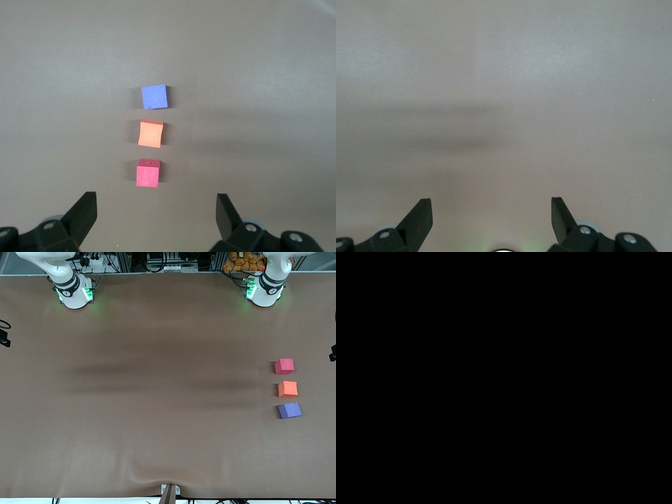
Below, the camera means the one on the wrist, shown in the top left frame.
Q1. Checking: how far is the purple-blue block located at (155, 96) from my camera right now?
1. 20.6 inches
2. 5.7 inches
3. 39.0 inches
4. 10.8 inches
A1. 1

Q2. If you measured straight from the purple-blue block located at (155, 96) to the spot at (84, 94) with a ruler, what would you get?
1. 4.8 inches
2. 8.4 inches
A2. 2

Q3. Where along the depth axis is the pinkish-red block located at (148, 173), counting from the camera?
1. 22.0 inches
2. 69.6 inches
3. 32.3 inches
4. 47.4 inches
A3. 1

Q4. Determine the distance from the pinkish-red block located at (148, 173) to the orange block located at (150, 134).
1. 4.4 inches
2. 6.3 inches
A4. 1

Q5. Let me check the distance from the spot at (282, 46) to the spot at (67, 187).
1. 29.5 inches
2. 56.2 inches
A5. 1

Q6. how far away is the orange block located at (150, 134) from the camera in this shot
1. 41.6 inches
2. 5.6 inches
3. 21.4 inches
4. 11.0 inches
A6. 3

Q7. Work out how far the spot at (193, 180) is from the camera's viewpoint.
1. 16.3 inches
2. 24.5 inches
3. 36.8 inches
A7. 2

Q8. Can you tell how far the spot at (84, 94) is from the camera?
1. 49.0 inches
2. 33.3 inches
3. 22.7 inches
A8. 3

